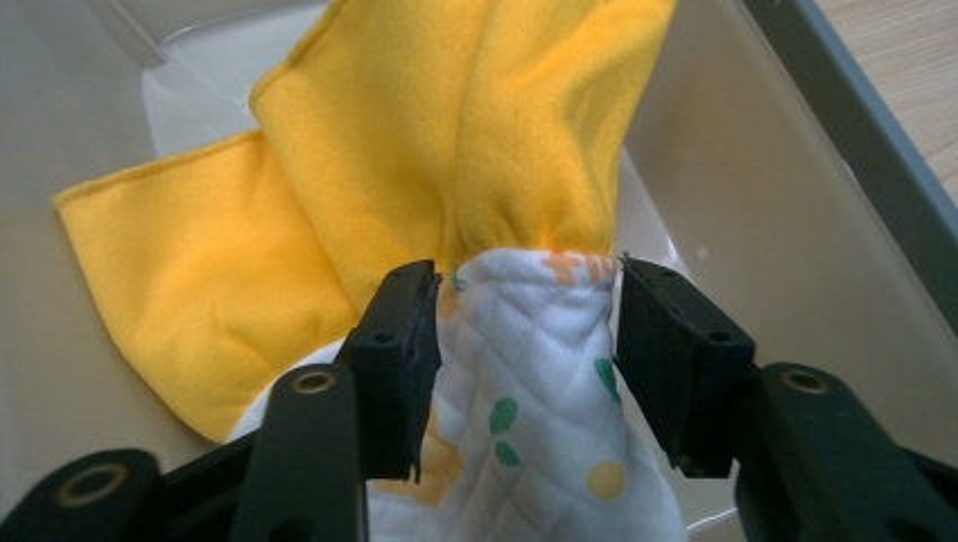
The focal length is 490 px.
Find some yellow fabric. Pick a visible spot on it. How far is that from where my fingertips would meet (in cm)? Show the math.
Where the fingertips would meet: pixel (521, 303), depth ≈ 11.4 cm
Yellow fabric: pixel (443, 107), depth ≈ 9.7 cm
Forward = object depth − fingertip depth = 9.7 − 11.4 = -1.7 cm
Right of the fingertips ≈ -1.7 cm
Down from the fingertips ≈ -4.0 cm
Total distance = √(forward² + right² + down²) = √((-1.7)² + (-1.7)² + (-4.0)²) = 4.7 cm
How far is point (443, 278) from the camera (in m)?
0.10
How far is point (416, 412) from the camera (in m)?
0.08
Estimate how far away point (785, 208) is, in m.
0.13
